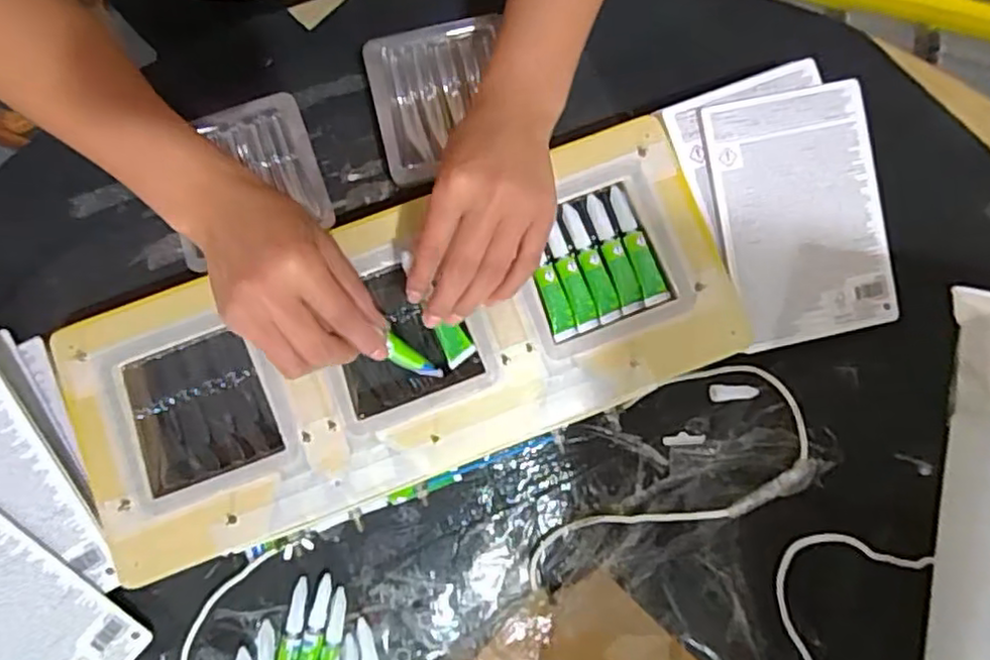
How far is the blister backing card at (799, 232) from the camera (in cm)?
45.7
